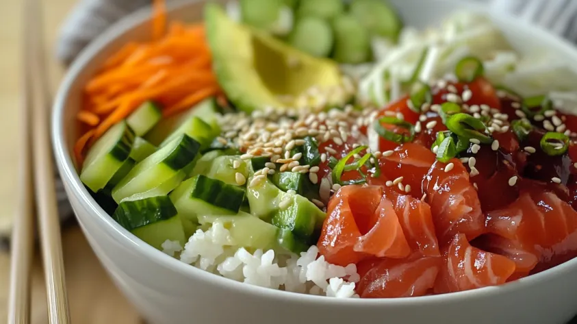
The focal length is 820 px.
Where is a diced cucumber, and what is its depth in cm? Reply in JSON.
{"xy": [159, 170], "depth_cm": 24.2}
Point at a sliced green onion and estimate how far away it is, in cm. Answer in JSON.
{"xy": [468, 127], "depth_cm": 24.5}
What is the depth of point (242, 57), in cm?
32.2
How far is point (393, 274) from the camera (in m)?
0.221
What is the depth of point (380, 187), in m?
0.237
